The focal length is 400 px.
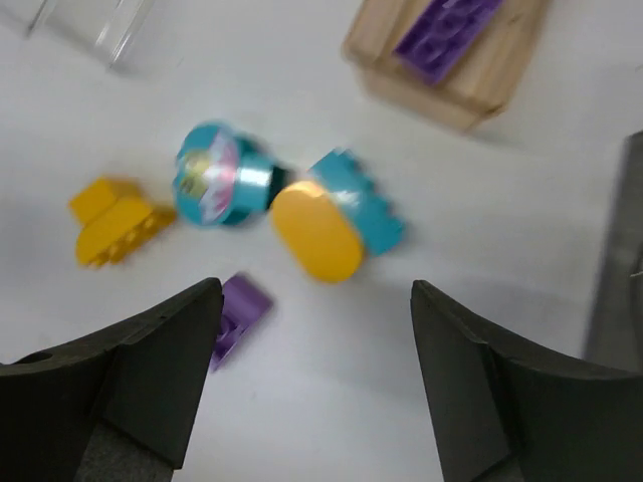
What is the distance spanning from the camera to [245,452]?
0.274 metres

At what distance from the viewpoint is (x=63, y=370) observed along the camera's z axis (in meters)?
0.066

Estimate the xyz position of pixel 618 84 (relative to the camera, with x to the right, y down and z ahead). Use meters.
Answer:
(0.168, -0.089, 0.227)

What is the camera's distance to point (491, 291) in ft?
0.799

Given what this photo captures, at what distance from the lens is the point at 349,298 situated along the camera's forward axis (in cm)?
25.7

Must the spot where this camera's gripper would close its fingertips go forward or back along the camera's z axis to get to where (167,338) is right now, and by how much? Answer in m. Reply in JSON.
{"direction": "back", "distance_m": 0.048}

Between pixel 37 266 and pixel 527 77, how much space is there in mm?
361

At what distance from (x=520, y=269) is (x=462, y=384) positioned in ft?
0.570

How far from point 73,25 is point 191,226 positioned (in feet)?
0.547

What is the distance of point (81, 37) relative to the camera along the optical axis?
0.276 meters

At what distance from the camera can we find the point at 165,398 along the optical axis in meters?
0.101

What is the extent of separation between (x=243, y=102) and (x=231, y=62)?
1.11 inches

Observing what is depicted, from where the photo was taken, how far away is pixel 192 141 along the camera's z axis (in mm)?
235

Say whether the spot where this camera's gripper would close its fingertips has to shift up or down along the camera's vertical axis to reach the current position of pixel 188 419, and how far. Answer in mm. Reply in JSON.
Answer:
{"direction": "down", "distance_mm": 35}

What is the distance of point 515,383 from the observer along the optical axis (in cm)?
6.5

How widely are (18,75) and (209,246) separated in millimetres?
192

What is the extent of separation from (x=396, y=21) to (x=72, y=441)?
0.665ft

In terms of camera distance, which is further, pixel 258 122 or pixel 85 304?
pixel 85 304

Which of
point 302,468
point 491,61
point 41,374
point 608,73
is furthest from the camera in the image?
point 302,468

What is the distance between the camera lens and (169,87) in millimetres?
268

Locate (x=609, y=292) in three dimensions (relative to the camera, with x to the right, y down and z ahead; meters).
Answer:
(0.166, 0.033, 0.233)

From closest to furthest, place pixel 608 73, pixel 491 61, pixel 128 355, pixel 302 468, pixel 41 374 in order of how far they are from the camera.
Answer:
pixel 41 374
pixel 128 355
pixel 491 61
pixel 608 73
pixel 302 468

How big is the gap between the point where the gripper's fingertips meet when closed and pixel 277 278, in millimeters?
119

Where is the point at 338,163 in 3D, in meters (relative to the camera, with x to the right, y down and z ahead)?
(0.004, -0.042, 0.222)

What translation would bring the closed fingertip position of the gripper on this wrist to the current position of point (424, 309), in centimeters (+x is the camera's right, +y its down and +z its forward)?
(3.6, 0.4, -2.2)

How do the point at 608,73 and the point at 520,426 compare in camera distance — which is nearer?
the point at 520,426

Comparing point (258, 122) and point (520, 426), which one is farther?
point (258, 122)
